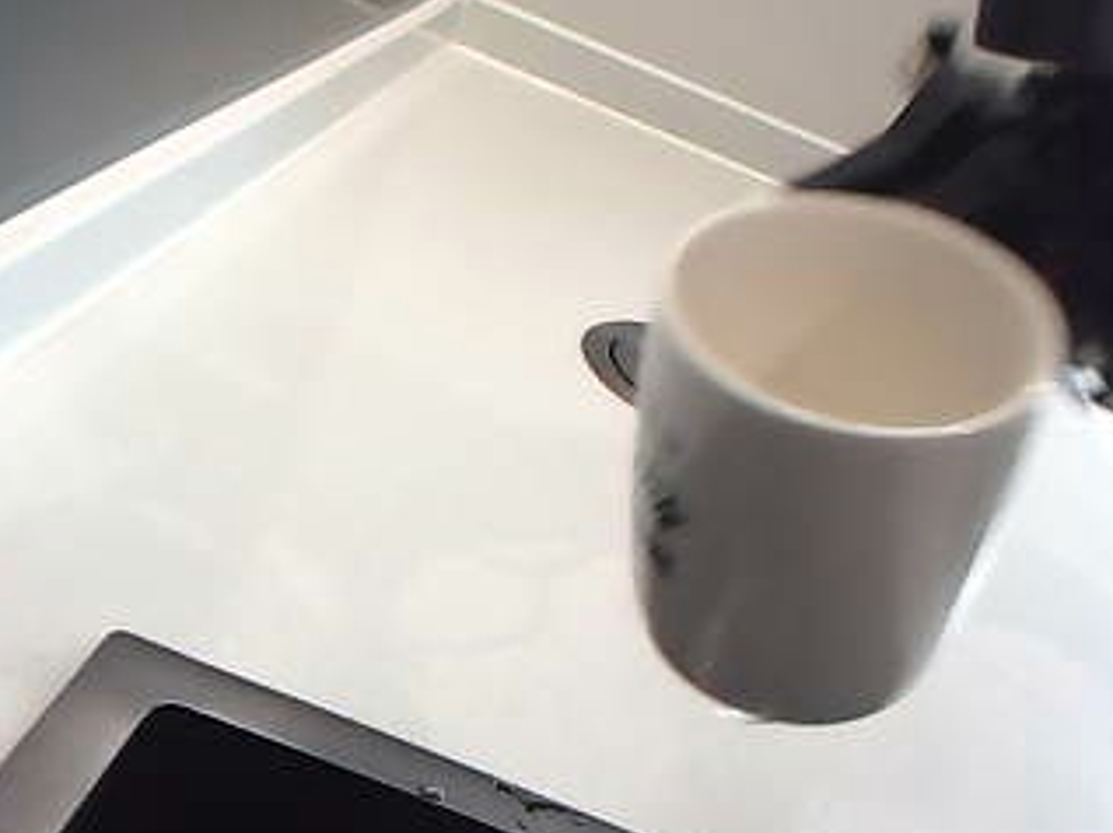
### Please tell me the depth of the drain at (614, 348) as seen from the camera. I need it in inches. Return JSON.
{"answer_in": 34.9}

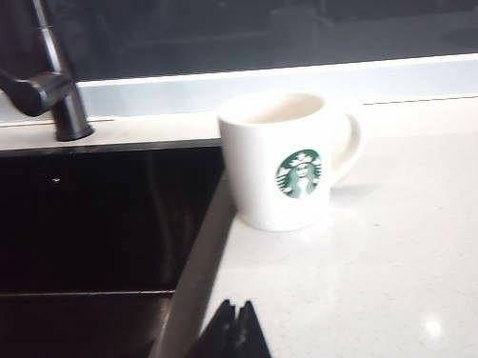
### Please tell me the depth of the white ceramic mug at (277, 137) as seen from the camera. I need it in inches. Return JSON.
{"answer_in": 11.6}

